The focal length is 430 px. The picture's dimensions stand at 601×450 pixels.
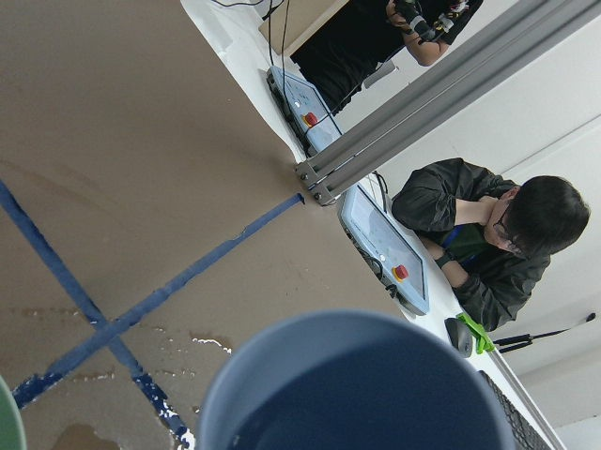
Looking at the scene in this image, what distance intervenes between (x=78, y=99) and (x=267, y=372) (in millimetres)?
296

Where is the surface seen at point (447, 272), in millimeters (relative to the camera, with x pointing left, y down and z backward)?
(-431, 144, -1284)

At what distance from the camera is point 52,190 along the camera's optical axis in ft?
0.94

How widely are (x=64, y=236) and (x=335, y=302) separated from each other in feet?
1.00

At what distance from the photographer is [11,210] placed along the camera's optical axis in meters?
0.26

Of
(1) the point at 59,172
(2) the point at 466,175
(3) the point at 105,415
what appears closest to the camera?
(3) the point at 105,415

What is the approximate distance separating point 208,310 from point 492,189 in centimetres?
112.0

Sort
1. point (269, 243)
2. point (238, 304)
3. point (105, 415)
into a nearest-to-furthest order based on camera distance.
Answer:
point (105, 415) < point (238, 304) < point (269, 243)

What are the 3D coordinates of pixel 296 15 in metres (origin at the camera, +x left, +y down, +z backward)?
(0.014, -0.551, -1.146)

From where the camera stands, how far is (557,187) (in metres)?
1.10

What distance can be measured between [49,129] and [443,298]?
105.6 cm

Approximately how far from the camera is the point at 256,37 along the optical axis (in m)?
1.13

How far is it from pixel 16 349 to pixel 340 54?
142.8cm

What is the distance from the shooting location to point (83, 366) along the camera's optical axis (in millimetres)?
243

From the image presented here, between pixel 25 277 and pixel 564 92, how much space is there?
7.983ft

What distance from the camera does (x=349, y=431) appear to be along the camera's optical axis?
0.18 metres

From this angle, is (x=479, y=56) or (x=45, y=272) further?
(x=479, y=56)

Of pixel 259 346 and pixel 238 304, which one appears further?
pixel 238 304

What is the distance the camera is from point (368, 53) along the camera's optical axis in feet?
4.89

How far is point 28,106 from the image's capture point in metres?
0.31

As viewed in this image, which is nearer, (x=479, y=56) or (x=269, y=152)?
(x=479, y=56)

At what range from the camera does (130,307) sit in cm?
28.6

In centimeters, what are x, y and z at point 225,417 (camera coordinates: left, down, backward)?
(2.7, 6.9, -15.3)
